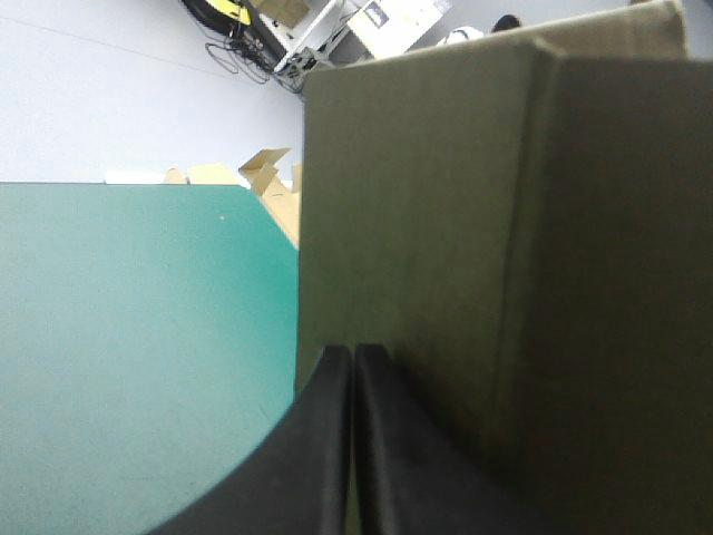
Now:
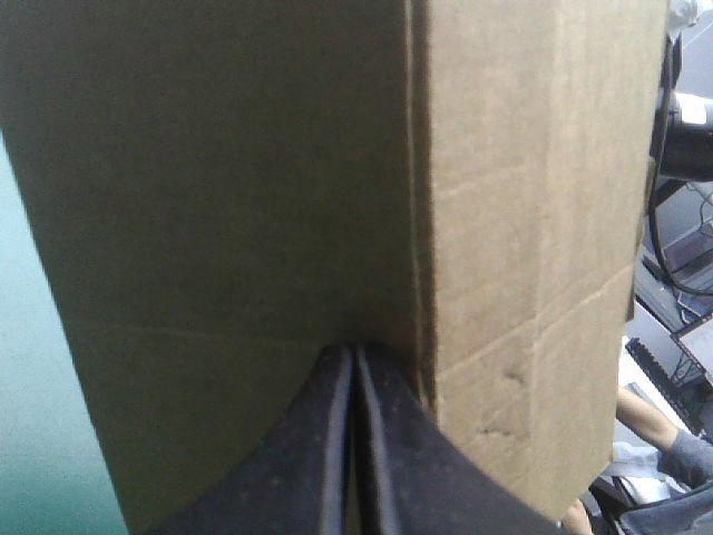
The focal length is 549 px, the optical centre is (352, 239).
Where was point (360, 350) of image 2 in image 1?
on the gripper
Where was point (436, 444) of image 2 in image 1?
on the gripper
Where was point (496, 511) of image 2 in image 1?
on the gripper
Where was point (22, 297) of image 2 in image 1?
[79, 357]
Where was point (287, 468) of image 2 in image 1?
on the gripper
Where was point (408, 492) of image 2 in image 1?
on the gripper
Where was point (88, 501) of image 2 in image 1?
out of view
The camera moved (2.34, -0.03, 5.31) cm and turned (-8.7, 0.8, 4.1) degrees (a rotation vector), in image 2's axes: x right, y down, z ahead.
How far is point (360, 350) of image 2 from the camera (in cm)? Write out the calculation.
Match in image 1: it moves with the camera, so can't triangulate
Estimated depth ~ 11.2 cm
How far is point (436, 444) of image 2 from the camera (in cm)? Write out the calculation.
Match in image 1: it moves with the camera, so can't triangulate
Estimated depth ~ 7.9 cm
